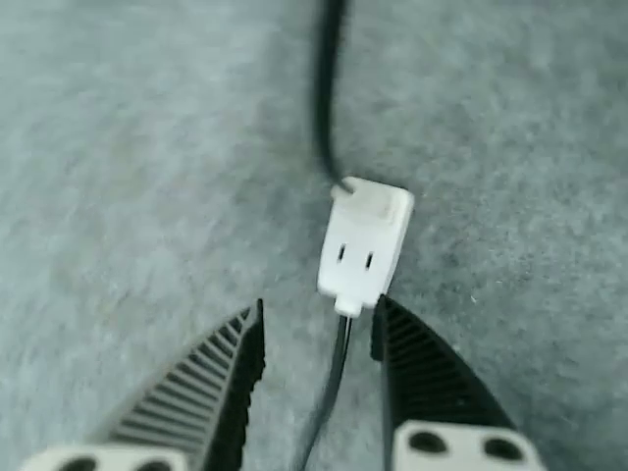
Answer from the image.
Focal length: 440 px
What would a ruler say the outlet socket is, lengthwise, in cm? Leave out the unit.
5.9
How wide is the outlet socket, so I know how far to open the claw, in cm? Leave out the unit.
3.3
Find the distance between the outlet socket and the camera. (in cm) Leave out the unit.
19.0
